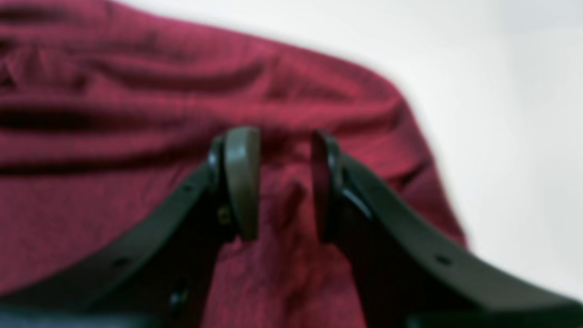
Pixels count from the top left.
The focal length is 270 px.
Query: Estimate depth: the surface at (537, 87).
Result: approx. 17.3 centimetres
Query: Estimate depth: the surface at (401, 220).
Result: approx. 6.9 centimetres
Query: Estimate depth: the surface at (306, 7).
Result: approx. 17.9 centimetres
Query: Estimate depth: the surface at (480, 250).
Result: approx. 15.1 centimetres
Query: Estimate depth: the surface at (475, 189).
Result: approx. 15.7 centimetres
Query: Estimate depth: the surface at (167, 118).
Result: approx. 14.5 centimetres
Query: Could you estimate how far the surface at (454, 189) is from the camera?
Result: approx. 15.7 centimetres
